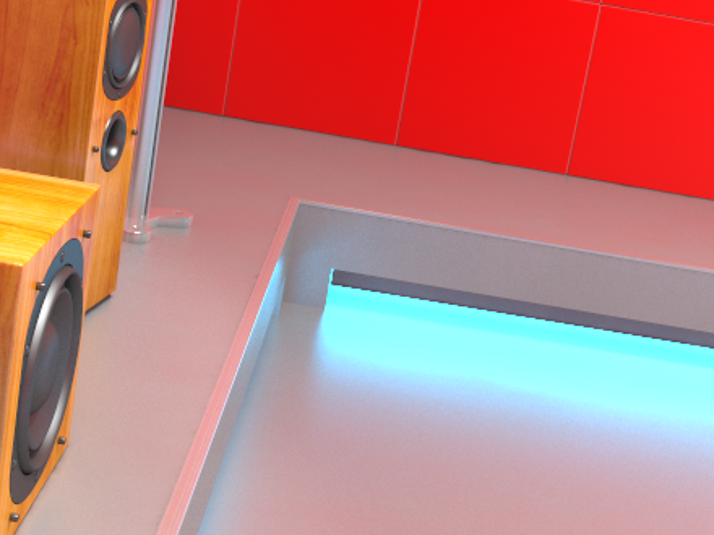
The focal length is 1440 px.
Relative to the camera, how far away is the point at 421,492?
8.38ft

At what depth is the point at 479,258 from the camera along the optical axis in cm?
337

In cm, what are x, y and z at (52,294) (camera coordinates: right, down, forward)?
(-34, 3, 164)

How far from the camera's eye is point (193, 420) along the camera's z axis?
6.82ft

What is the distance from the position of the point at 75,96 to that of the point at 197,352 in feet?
1.48

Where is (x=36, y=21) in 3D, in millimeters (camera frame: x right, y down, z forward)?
(-489, -376, 2209)

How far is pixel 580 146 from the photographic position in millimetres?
4088

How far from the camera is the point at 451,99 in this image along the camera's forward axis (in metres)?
4.07

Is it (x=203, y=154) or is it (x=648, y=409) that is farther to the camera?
(x=203, y=154)

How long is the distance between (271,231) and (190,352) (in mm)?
779

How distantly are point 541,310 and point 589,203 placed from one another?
0.39 m

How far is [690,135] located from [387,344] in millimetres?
1320

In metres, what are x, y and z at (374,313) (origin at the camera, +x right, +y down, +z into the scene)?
(0.04, 0.11, 3.45)

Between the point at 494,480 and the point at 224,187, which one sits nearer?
the point at 494,480

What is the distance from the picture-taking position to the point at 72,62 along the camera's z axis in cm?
221

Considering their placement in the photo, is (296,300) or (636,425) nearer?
(636,425)

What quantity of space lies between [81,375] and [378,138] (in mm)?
2068

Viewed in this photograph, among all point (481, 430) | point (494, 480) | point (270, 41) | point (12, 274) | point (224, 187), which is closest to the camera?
point (12, 274)

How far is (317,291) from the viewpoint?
3412 mm

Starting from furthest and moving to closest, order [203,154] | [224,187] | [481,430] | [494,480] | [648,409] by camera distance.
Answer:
[203,154]
[224,187]
[648,409]
[481,430]
[494,480]

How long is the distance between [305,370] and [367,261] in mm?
448

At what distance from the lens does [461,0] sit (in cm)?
399

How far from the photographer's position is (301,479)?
2529mm
